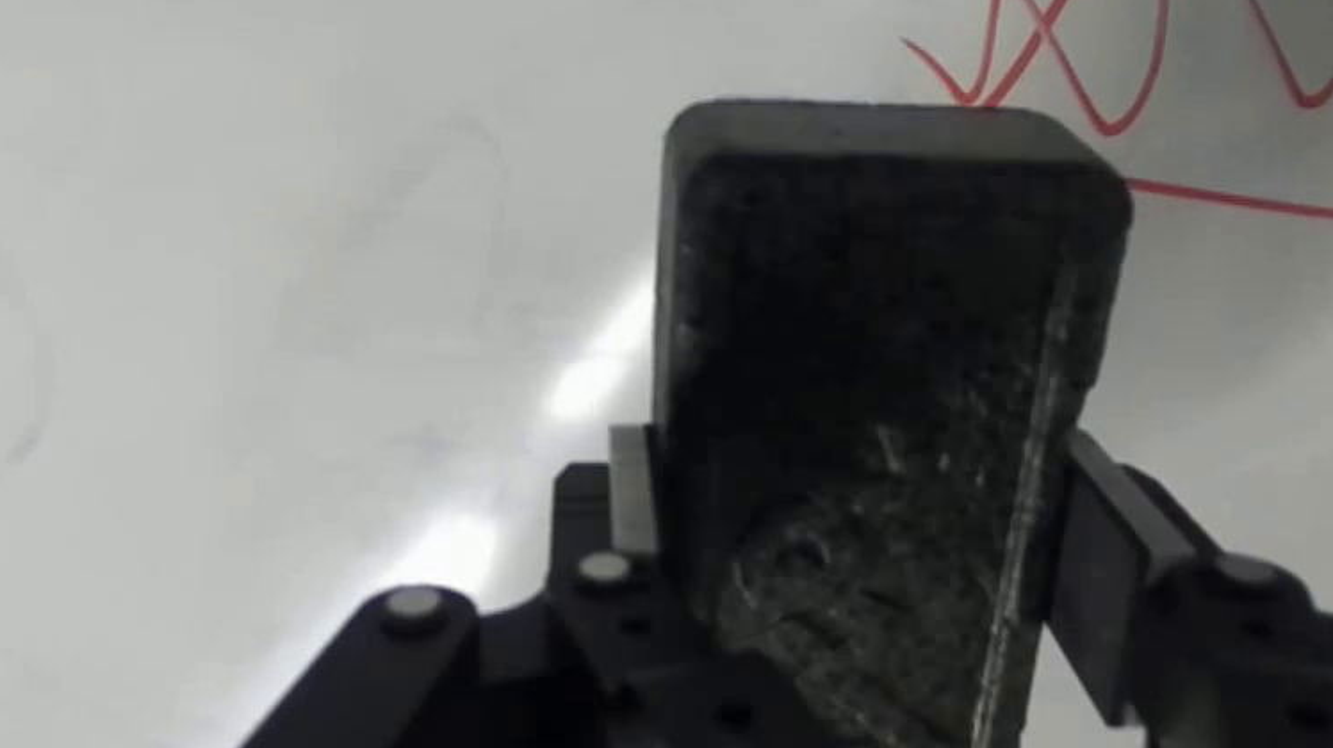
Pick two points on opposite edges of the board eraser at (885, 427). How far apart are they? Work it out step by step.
Real size: about 4.9 cm
Endpoints: (654, 392), (1063, 455)
Size in pixels = sqrt((1063 - 654)^2 + (455 - 392)^2) = 414 px
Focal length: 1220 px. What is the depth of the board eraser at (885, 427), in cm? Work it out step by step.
Depth = focal length * real size / size in pixels = 1220 * 4.9 / 414 = 14.4 cm
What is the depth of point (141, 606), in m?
0.328
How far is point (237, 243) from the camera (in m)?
0.287
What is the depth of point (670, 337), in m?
0.143
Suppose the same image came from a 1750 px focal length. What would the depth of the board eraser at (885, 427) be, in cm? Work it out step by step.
Depth = focal length * real size / size in pixels = 1750 * 4.9 / 414 = 20.7 cm
